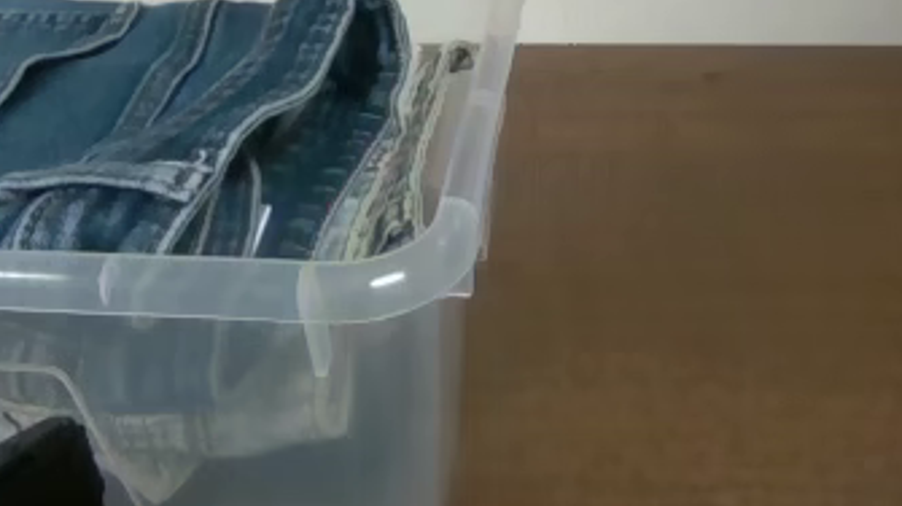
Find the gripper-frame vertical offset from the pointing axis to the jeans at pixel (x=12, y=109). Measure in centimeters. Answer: 4 cm down
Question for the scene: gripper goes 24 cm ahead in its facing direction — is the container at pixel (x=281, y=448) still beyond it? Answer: no
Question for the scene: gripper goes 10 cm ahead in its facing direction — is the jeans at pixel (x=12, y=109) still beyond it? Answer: yes
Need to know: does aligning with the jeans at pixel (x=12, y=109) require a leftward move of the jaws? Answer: yes
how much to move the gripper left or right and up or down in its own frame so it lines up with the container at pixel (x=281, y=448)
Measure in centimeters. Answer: 6 cm to the left / 10 cm down
